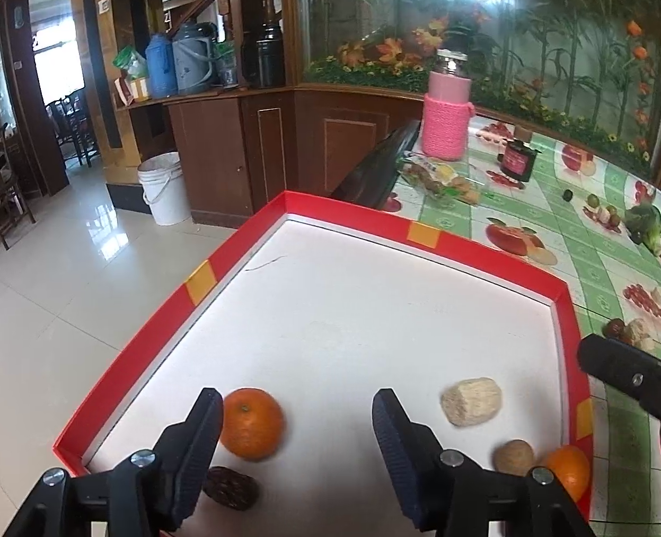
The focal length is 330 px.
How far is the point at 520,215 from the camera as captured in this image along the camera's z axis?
1.222 feet

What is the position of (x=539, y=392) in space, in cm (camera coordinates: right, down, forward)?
(14.2, 7.6, 17.4)

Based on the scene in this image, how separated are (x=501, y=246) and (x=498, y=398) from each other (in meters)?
0.209

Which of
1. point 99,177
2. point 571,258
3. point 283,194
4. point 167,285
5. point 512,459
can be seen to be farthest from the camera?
point 99,177

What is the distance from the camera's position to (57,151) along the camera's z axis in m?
2.323

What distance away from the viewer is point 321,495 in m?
0.123

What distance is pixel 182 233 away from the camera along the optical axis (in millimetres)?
1660

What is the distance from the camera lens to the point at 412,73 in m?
1.162

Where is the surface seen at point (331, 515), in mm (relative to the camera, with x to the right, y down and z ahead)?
(3, 109, 116)

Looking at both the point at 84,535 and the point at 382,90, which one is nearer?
the point at 84,535

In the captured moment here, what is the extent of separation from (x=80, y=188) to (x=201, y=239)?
1943 mm

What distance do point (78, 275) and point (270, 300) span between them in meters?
1.760

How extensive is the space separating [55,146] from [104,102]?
5.443ft

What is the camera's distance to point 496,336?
20.7 cm

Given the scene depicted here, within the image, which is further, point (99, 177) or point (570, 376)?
point (99, 177)

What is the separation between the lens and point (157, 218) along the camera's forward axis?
1.715m

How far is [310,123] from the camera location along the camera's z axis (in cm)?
137.3

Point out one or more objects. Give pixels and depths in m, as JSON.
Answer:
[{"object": "pink-sleeved jar", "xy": [447, 121], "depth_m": 0.455}, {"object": "red-rimmed white tray", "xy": [429, 235], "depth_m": 0.257}, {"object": "brown nut", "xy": [513, 458], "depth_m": 0.125}, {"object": "orange", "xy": [252, 423], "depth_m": 0.122}, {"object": "beige chunk", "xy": [471, 402], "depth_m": 0.144}, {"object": "dark date", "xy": [230, 488], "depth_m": 0.110}]
